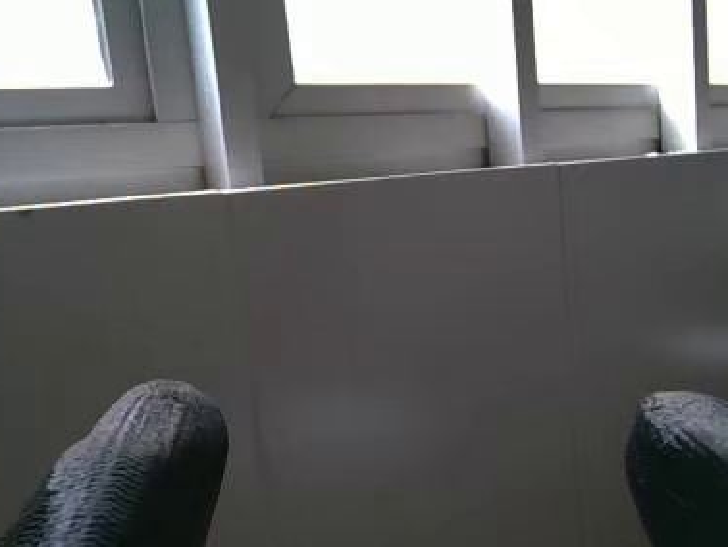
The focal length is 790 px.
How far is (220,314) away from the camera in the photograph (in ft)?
1.07

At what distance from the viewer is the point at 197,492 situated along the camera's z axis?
85mm

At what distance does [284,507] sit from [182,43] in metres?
0.23

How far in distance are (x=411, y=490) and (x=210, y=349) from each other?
134 mm

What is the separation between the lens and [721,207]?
52.3 cm

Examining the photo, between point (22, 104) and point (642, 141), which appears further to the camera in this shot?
point (642, 141)

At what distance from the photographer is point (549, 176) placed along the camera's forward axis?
1.419 feet

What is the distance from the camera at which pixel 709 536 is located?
0.08 m

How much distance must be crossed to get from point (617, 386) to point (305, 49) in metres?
0.27

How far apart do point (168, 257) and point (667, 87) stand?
0.45 m

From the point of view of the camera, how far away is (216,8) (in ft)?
1.25

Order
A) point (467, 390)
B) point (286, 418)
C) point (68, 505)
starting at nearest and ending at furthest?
point (68, 505)
point (286, 418)
point (467, 390)

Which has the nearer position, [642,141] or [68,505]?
[68,505]

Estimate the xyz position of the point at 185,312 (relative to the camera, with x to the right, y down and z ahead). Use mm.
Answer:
(-72, 17, 319)

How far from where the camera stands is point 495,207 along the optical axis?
0.41 meters

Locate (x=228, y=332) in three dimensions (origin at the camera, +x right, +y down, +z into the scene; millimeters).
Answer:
(-57, 25, 329)

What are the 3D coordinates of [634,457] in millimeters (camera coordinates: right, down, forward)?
(35, 24, 100)

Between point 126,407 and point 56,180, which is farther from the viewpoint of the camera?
point 56,180

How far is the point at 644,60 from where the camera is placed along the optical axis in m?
0.62

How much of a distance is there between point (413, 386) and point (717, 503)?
31.0 centimetres

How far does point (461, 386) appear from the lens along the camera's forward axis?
1.329 feet

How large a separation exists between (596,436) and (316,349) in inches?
8.19

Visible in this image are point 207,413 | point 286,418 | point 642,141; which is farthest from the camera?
point 642,141
